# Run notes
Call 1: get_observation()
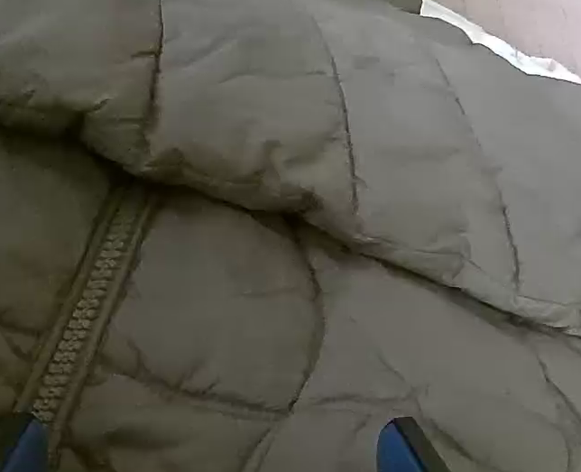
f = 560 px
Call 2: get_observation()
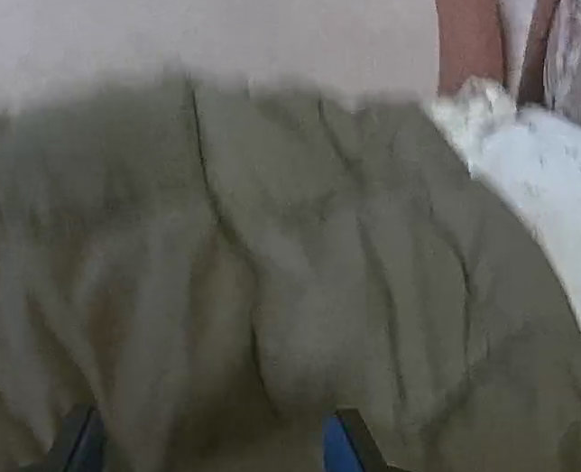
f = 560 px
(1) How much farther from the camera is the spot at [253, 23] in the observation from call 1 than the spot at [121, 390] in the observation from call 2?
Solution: 7.1 cm
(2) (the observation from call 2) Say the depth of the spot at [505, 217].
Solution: ~22.6 cm
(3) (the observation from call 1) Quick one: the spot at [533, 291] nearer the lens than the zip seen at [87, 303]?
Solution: No
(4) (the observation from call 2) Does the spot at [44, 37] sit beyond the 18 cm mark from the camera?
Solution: Yes
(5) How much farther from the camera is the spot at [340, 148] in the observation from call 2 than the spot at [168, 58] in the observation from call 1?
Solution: 7.8 cm
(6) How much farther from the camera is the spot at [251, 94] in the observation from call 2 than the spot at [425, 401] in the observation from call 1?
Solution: 9.6 cm
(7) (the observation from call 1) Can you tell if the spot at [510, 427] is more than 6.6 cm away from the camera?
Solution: Yes
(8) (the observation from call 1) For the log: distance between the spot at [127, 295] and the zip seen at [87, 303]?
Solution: ~1.1 cm
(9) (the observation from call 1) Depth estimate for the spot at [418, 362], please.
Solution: ~16.1 cm
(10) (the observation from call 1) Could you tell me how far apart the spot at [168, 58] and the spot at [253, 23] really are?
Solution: ~5.1 cm
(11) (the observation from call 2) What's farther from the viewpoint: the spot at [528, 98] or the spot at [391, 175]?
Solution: The spot at [528, 98]
